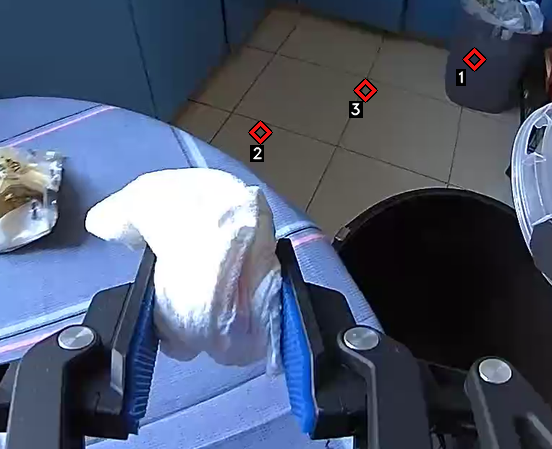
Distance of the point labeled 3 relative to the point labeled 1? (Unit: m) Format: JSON {"result_m": 0.326}
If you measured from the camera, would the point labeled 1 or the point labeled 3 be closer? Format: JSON {"result": "point labeled 1"}
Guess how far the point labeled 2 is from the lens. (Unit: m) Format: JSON {"result_m": 1.111}
